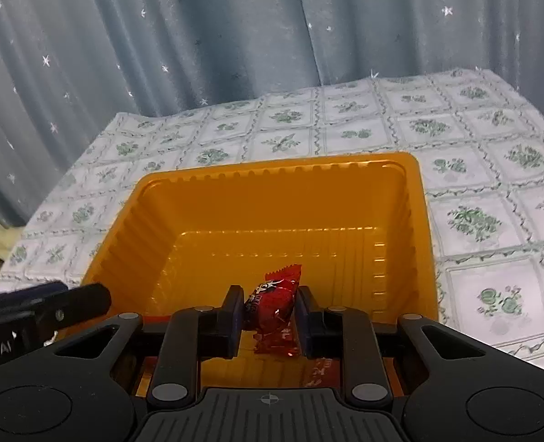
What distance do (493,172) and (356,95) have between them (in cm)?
27.0

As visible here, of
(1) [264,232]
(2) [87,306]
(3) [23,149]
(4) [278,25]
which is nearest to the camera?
(2) [87,306]

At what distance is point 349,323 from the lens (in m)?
0.09

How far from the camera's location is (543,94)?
0.56 meters

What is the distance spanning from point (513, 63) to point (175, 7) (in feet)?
2.33

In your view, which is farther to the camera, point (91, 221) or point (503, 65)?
point (503, 65)

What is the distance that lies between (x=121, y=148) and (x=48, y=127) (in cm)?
33.7

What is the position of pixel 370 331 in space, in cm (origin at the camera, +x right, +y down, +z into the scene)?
(2.5, 2.8, 8.1)

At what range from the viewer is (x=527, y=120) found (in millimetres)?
357

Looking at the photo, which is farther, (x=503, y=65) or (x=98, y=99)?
(x=98, y=99)

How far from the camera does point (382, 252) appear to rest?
283 millimetres

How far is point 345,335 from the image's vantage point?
0.08 metres

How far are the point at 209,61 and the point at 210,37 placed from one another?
5.3 centimetres

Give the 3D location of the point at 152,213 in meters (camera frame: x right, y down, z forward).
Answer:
(-0.123, -0.007, 0.337)

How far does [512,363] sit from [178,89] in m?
0.72

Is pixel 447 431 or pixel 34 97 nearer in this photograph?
pixel 447 431

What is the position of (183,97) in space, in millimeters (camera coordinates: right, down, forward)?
(-187, -261, 673)

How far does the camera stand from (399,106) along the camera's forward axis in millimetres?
454

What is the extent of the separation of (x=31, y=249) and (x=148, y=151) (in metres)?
0.26

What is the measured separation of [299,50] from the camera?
54.6cm

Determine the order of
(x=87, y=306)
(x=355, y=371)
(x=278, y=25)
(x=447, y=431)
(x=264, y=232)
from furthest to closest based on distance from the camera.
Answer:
(x=278, y=25)
(x=264, y=232)
(x=87, y=306)
(x=355, y=371)
(x=447, y=431)

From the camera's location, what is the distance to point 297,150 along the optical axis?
43.0 centimetres

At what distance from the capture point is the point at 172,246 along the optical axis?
13.87 inches
